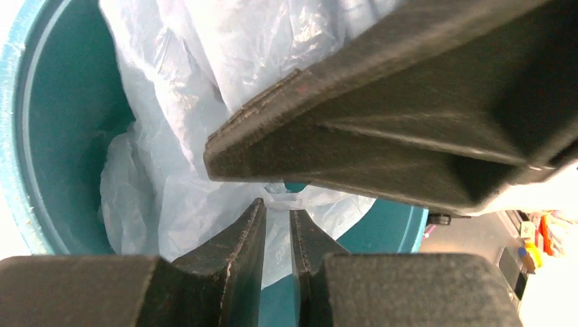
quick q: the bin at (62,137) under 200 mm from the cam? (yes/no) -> yes
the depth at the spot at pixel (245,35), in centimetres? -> That's 9.3 cm.
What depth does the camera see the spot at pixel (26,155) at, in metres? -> The spot at pixel (26,155) sits about 0.106 m away.
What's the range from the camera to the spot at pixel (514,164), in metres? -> The depth is 0.070 m.
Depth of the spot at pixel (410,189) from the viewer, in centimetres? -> Maybe 8.7 cm.
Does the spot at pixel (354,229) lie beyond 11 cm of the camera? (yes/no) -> yes
